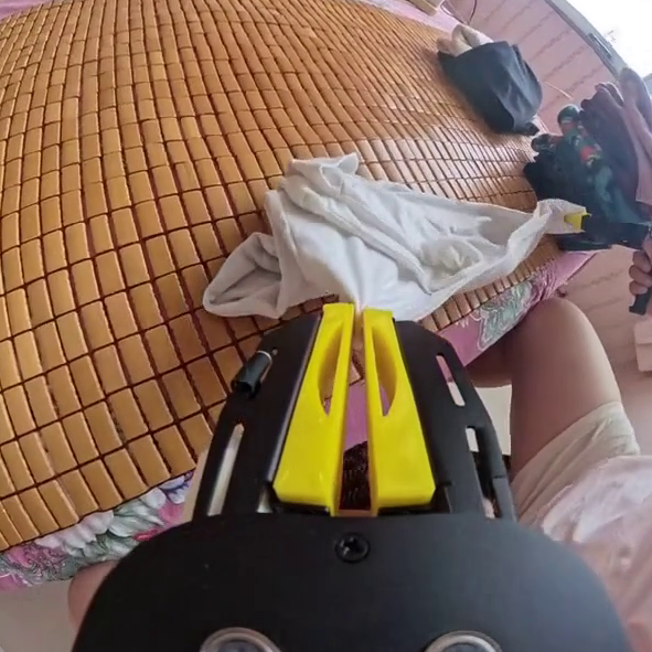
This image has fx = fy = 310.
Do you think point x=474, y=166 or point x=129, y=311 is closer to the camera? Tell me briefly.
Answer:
Point x=129, y=311, it seems.
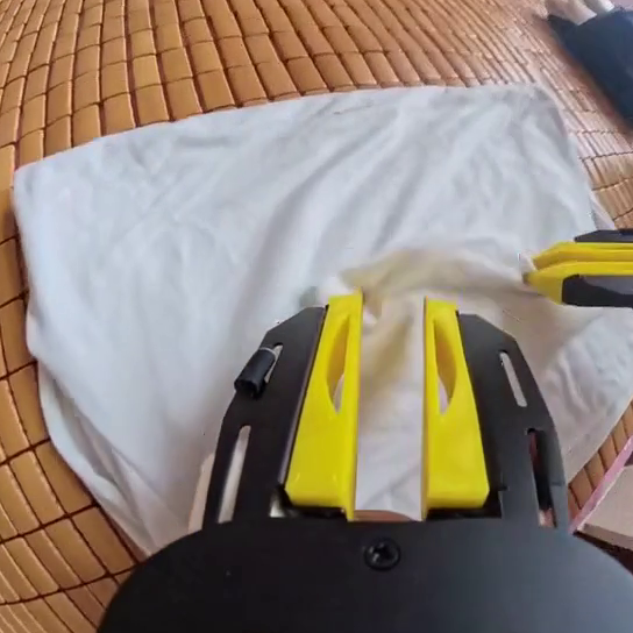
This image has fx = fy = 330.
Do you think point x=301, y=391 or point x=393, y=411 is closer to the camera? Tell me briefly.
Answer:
Point x=301, y=391, it seems.
